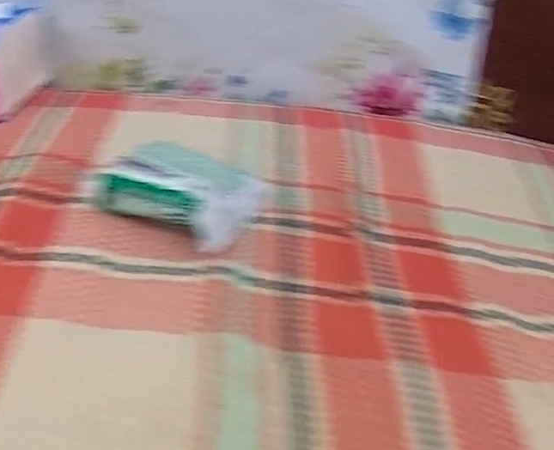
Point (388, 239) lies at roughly 326 millimetres from the camera.
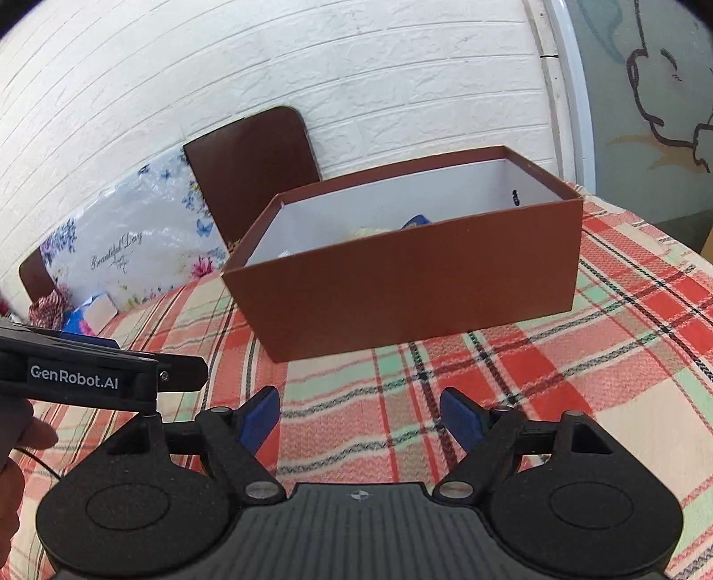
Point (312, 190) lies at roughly 372 millimetres from the camera.
